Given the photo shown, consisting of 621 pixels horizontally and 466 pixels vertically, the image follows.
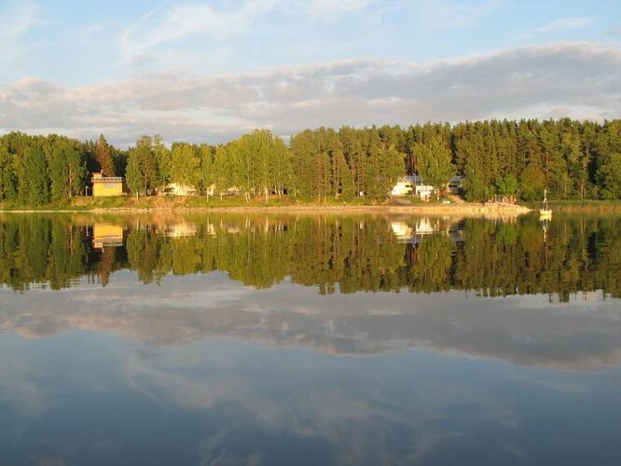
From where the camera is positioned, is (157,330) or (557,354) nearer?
(557,354)

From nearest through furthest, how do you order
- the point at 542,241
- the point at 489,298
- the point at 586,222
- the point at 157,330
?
the point at 157,330
the point at 489,298
the point at 542,241
the point at 586,222

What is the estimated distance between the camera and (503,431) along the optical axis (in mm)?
9938

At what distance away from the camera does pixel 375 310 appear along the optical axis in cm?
1936

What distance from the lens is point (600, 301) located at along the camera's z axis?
2100 centimetres

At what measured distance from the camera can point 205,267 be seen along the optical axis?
103 feet

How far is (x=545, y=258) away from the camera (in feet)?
111

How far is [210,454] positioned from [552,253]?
32.3m

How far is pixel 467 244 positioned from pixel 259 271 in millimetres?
19125

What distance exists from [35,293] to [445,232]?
40.6m

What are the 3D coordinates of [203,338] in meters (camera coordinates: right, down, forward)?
(-2.91, 2.88, 16.11)

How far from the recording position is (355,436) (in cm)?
974

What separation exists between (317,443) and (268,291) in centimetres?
1418

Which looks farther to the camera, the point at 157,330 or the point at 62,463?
the point at 157,330

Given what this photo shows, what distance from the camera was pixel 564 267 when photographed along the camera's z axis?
97.7 feet

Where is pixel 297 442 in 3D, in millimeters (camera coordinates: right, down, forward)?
(-204, 3389, 9578)

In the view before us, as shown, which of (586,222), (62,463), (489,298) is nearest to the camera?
(62,463)

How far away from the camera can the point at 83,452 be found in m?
9.32

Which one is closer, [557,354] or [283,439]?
[283,439]

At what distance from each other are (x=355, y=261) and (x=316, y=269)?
3.76m

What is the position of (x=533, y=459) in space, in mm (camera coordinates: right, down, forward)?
(3374, 3430, 8938)

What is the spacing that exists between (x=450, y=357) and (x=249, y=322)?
6.48 metres

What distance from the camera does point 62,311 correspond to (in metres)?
19.6
